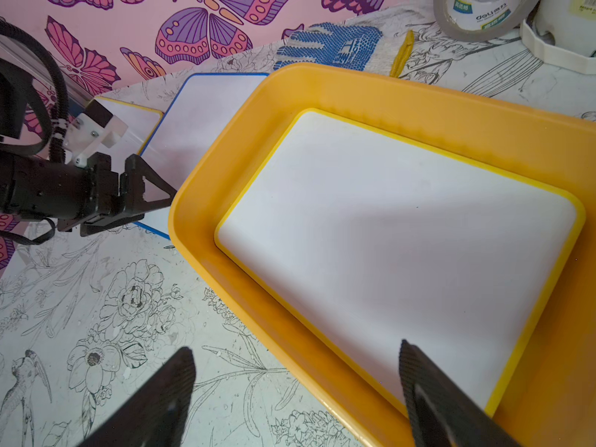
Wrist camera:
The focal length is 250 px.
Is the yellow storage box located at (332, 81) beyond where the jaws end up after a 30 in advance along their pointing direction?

no

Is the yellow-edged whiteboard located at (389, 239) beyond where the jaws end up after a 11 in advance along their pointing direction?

no

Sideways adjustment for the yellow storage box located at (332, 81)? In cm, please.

From here, 3.9 cm to the right.

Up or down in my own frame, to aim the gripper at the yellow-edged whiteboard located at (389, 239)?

It's down in the gripper's frame.

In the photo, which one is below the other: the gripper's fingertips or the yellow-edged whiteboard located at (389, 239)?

In the photo, the gripper's fingertips are below the yellow-edged whiteboard located at (389, 239).

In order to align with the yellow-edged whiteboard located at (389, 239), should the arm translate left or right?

Confirmed: right.

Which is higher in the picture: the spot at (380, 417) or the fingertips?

In the picture, the fingertips appear higher than the spot at (380, 417).

